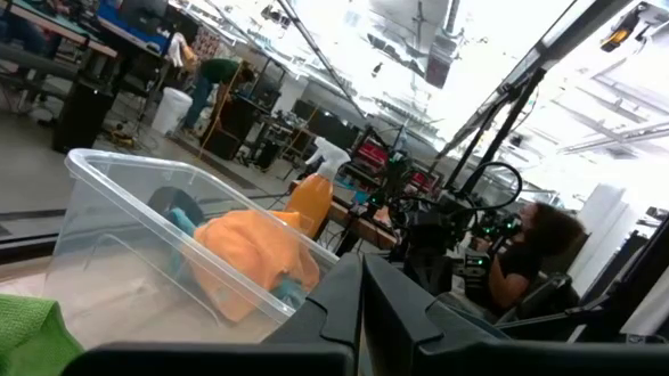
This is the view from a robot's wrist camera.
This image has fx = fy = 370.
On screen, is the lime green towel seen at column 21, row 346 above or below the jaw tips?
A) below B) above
A)

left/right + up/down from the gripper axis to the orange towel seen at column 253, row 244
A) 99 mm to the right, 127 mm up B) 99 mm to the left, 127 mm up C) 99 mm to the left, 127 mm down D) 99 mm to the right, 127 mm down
C)

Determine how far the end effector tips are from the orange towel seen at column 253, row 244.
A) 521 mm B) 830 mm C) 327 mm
C)

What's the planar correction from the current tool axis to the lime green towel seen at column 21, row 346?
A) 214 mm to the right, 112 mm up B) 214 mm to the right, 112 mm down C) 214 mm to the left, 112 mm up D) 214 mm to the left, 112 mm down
D)

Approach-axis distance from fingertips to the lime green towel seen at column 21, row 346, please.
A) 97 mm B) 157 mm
A)

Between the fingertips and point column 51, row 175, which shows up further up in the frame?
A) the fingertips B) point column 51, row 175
B)

